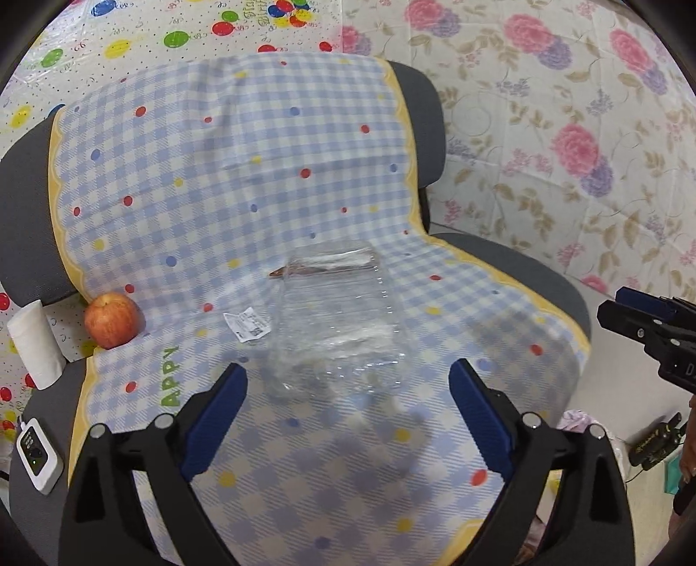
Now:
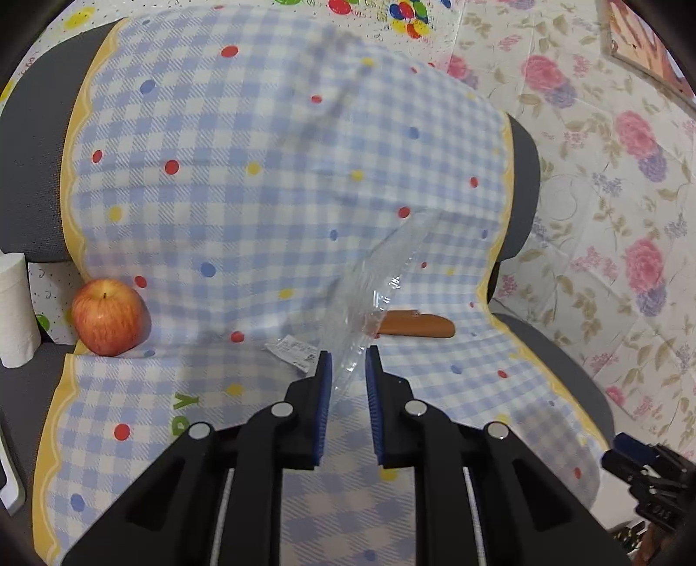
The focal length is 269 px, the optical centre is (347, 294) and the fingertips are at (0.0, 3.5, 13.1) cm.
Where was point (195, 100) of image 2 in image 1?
[129, 152]
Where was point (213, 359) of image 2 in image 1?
[187, 331]
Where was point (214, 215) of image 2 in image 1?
[164, 222]
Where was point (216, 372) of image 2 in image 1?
[190, 341]
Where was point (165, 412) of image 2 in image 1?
[157, 374]
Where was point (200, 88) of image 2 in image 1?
[129, 143]
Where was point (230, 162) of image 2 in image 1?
[163, 184]
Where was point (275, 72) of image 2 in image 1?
[174, 114]
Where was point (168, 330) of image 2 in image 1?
[157, 319]
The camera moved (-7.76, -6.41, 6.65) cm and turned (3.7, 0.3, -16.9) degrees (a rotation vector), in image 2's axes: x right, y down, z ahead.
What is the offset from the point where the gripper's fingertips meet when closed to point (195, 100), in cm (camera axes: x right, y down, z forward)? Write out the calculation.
In image 1: (129, 152)
Lens distortion: too large to triangulate
Depth by eye ≈ 15.0 cm
Right of the camera ≈ -12.4 cm
Down from the camera ≈ -15.9 cm
From the fingertips = (right, down, depth) - fingertips = (-12.4, -15.9, 15.0) - (0.0, 3.5, 13.1) = (-12.4, -19.4, 1.9) cm
Would closing now pinch that exact spot? no
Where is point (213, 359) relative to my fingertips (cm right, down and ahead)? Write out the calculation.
In image 1: (187, 331)
Lens distortion: too large to triangulate
Depth by eye ≈ 21.5 cm
Right of the camera ≈ -12.0 cm
Down from the camera ≈ 5.9 cm
From the fingertips = (right, down, depth) - fingertips = (-12.0, 5.9, 21.5) - (0.0, 3.5, 13.1) = (-12.0, 2.4, 8.4) cm
Would closing now pinch that exact spot? no
